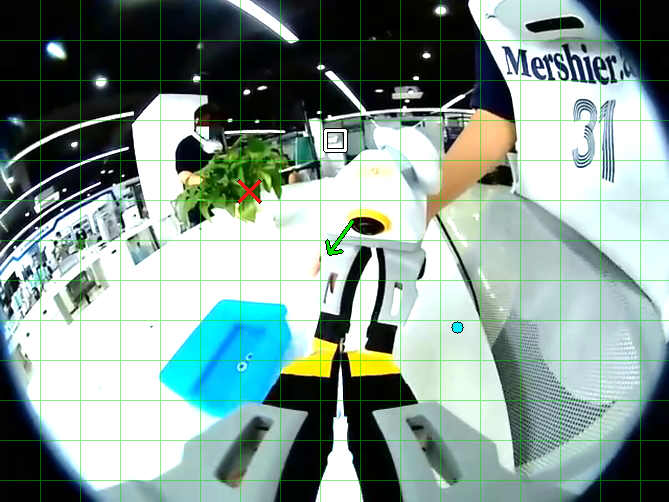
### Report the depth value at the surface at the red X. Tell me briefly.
Looks like 60.7 cm.

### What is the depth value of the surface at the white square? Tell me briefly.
Around 492.1 cm.

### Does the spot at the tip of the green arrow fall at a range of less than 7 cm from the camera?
no

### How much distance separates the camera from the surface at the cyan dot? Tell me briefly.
The camera is 25.4 cm from the surface at the cyan dot.

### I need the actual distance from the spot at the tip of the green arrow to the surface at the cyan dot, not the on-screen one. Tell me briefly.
Best guess: 20.8 cm.

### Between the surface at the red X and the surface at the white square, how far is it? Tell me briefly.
Straight line: 501.7 cm.

